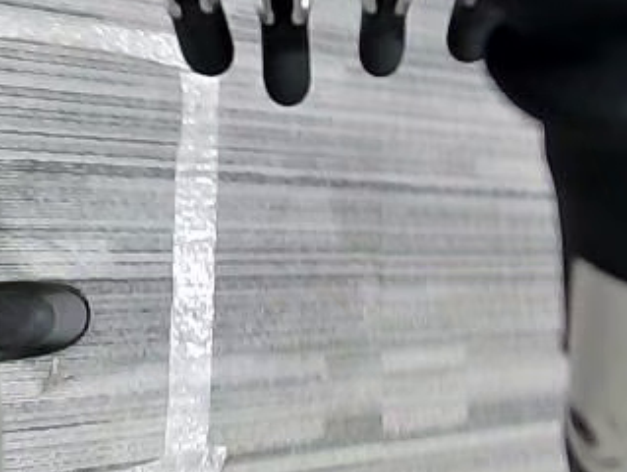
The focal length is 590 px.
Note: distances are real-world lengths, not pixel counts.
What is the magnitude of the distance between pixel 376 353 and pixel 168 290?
0.231m

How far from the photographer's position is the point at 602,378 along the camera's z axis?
6.7 centimetres

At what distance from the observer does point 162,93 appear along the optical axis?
0.576m

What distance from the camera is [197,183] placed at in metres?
0.585

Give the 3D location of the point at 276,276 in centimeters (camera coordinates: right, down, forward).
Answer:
(-3.6, 3.9, 61.1)

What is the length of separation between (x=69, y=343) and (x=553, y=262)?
0.561m

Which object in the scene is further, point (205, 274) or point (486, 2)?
point (205, 274)

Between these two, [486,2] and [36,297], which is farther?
[36,297]

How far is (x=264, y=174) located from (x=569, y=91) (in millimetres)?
565

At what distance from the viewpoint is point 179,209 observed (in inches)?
22.82

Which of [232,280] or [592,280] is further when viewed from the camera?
[232,280]

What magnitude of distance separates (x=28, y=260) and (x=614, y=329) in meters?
0.546

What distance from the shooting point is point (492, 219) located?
712 millimetres

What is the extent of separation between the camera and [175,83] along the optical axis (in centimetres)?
58.1

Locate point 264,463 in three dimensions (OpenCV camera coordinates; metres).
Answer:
(-0.045, 0.218, 0.602)

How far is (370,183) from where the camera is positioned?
652mm

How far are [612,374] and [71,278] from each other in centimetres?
54.0

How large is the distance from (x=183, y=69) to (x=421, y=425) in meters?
0.455

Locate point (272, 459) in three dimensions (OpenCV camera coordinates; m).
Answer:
(-0.038, 0.216, 0.606)

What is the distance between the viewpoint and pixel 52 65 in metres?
0.544

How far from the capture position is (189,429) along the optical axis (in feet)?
1.899
